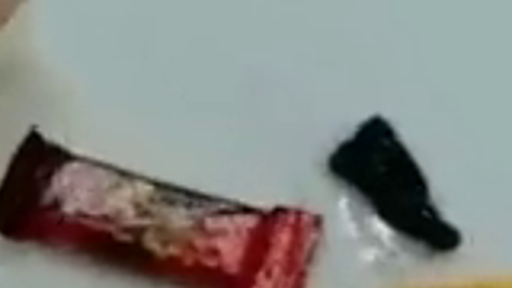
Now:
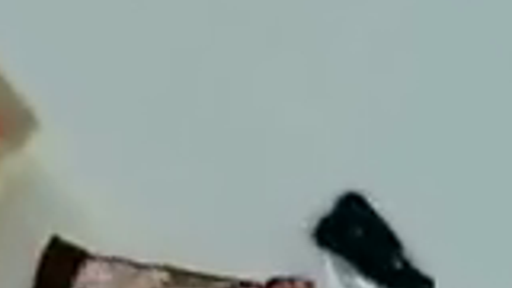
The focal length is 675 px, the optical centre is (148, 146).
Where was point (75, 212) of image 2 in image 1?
[60, 105]
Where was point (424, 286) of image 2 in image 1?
[448, 238]
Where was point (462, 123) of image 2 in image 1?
[508, 61]
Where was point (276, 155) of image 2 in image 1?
[297, 68]
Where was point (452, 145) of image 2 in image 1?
[495, 84]
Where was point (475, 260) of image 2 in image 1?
[508, 216]
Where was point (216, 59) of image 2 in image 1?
out of view
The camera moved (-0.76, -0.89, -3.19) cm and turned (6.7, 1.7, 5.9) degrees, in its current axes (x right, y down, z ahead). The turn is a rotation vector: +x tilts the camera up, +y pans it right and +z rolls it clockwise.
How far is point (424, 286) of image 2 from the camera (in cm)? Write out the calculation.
Match in image 1: (448, 238)
Lens distortion: too large to triangulate
Depth ≈ 22.0 cm
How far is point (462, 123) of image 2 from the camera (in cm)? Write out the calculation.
Match in image 1: (508, 61)
Lens distortion: too large to triangulate
Depth ≈ 27.4 cm
